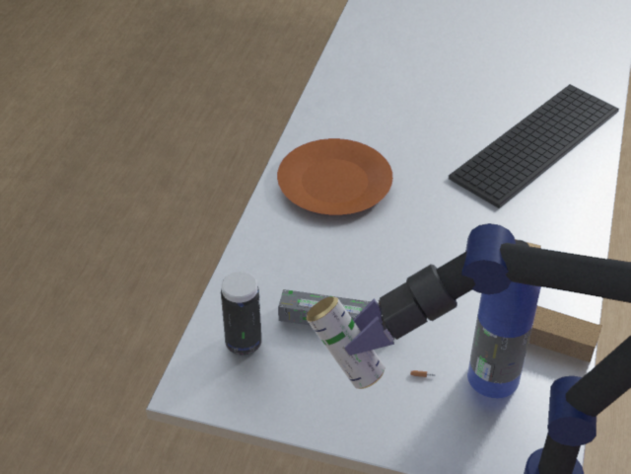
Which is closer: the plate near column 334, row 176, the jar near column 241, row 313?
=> jar
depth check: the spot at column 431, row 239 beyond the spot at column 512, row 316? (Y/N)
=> Y.
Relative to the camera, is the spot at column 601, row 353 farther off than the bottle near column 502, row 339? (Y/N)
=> Y.
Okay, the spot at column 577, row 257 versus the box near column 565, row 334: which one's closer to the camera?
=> spot at column 577, row 257
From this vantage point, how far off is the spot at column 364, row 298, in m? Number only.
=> 1.86
